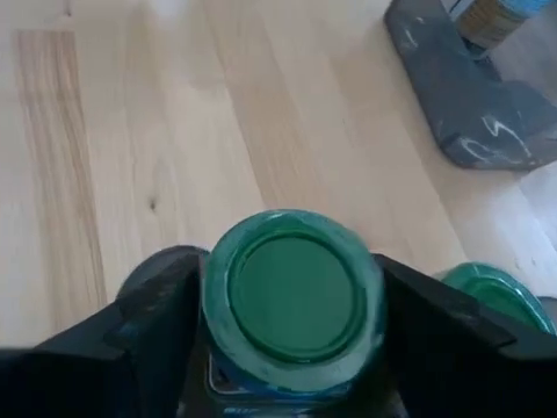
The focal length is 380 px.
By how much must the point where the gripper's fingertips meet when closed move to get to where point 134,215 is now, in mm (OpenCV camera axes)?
(-79, -15, 84)

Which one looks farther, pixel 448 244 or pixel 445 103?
pixel 445 103

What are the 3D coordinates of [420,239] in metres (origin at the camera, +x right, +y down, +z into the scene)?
(0.094, 0.020, 0.259)

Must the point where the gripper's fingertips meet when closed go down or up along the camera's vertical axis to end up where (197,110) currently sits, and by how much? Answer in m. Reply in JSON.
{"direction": "up", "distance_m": 0.080}

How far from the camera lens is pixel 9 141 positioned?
186mm

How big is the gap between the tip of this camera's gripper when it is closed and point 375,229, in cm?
15.1

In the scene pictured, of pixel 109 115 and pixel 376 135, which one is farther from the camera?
pixel 376 135

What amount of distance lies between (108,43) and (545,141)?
312 mm

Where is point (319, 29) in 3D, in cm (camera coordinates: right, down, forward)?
(3.3, -14.8, 31.5)

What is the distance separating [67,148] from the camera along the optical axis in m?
0.196

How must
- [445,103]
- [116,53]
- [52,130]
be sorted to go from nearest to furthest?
[52,130], [116,53], [445,103]

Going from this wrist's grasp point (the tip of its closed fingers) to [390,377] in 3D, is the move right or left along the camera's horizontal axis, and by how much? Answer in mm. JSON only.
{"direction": "right", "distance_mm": 24}

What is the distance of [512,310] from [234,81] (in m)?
0.210

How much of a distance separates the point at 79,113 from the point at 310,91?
0.158 metres

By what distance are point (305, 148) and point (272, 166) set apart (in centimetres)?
3.1

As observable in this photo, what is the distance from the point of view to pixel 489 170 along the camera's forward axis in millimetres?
317

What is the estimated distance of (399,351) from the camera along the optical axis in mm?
91

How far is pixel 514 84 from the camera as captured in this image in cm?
25.3

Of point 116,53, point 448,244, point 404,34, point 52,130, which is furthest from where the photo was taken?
point 404,34

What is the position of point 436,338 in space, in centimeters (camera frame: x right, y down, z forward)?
(3.1, 2.5, 7.6)

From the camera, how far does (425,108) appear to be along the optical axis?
1.053 ft

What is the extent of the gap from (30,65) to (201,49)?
4.19 inches

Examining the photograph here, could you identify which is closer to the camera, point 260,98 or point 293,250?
point 293,250

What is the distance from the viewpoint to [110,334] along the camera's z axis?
60 millimetres

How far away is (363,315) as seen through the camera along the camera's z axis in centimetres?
8.4

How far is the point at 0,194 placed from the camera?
0.174m

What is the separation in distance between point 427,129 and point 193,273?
274 millimetres
